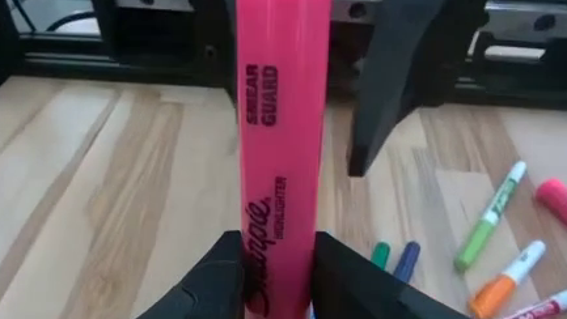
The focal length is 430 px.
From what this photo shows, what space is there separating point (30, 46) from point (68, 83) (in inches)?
2.88

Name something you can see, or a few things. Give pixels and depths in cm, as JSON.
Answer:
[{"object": "desk", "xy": [53, 199], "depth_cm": 32.5}, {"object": "pink highlighter", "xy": [283, 132], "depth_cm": 8.2}]

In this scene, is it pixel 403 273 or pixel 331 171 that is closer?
pixel 403 273

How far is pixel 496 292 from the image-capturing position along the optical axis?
283mm

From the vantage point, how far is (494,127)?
1.420 feet

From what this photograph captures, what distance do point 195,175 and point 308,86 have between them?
28.9 cm

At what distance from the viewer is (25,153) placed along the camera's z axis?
36.2cm

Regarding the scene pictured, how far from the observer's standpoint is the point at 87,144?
1.236ft

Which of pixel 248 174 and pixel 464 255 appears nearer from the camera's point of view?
pixel 248 174

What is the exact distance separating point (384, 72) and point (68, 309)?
250 millimetres

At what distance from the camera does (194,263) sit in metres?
0.292

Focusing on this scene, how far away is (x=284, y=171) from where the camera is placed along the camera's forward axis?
84mm

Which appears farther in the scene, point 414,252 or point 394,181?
point 394,181

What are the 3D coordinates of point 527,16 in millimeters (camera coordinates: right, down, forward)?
(79, -47, 150)

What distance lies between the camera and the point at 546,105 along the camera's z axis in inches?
18.09

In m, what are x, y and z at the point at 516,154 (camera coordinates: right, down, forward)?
(0.206, -0.004, 0.403)

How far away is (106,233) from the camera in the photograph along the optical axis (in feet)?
0.996

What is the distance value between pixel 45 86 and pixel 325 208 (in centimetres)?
33.6
